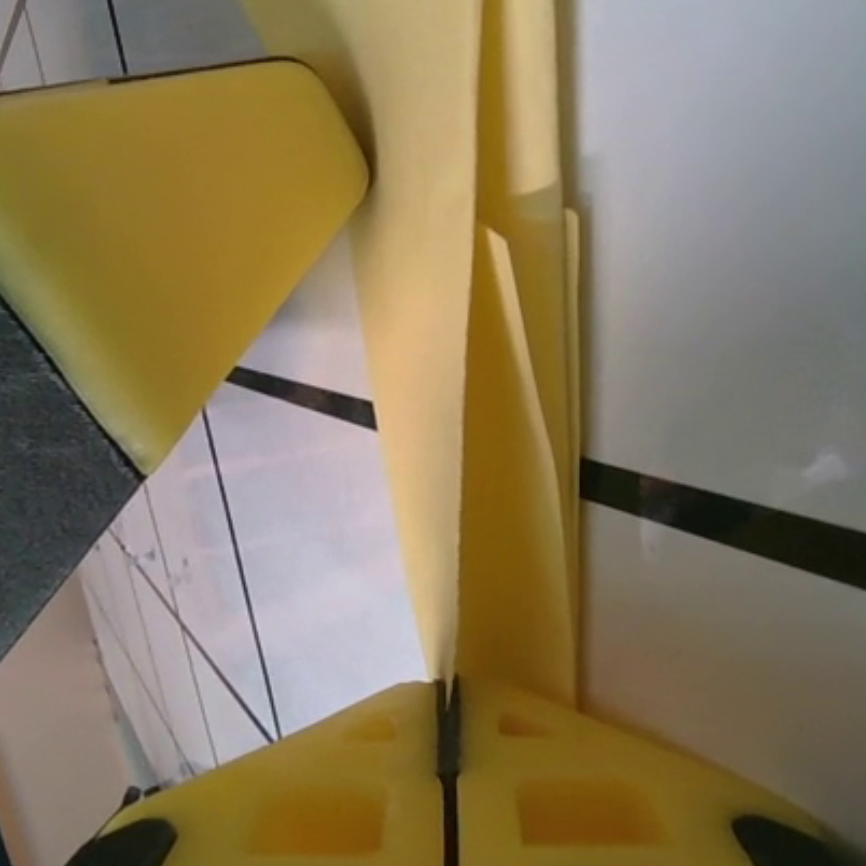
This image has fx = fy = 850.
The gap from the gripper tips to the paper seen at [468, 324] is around four centimetres.
